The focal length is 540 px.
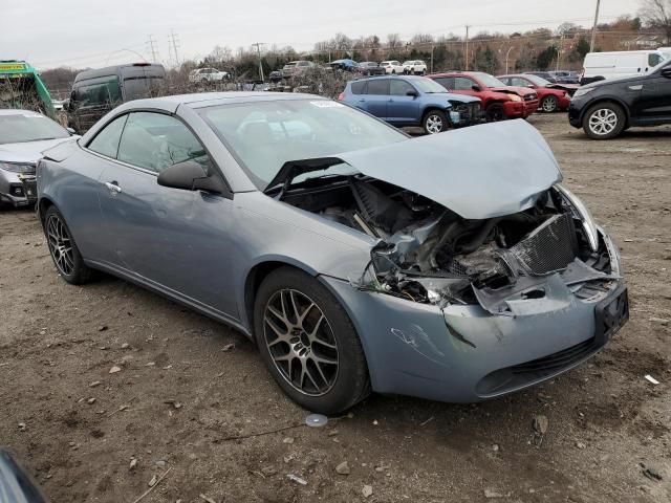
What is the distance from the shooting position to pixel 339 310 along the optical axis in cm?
246

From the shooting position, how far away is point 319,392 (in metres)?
2.71

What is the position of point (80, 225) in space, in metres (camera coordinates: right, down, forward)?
(-2.02, -0.20, 4.25)

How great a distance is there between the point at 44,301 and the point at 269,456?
2990 millimetres

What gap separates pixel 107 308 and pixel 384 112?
11630 millimetres

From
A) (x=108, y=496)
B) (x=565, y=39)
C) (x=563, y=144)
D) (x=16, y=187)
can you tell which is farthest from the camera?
(x=565, y=39)

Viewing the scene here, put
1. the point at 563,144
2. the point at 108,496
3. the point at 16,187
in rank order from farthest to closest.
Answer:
the point at 563,144
the point at 16,187
the point at 108,496

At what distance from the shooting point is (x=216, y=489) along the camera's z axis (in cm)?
232

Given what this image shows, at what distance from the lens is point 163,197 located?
3350 millimetres

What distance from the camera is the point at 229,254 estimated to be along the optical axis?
295cm

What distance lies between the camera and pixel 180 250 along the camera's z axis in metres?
3.27

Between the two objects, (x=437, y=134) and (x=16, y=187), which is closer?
(x=437, y=134)

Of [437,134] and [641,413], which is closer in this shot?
[641,413]

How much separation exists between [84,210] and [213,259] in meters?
1.68

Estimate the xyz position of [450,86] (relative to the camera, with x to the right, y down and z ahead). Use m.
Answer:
(3.46, -4.98, 16.20)

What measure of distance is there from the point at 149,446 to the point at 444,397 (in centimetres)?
144

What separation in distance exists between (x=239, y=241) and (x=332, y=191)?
0.63m

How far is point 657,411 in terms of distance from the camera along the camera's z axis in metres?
2.69

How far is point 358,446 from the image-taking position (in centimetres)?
253

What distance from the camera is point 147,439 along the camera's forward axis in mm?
2676

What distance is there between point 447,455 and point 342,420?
1.80ft

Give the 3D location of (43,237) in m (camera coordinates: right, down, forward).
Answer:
(-3.59, -0.17, 6.60)

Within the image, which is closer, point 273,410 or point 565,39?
point 273,410
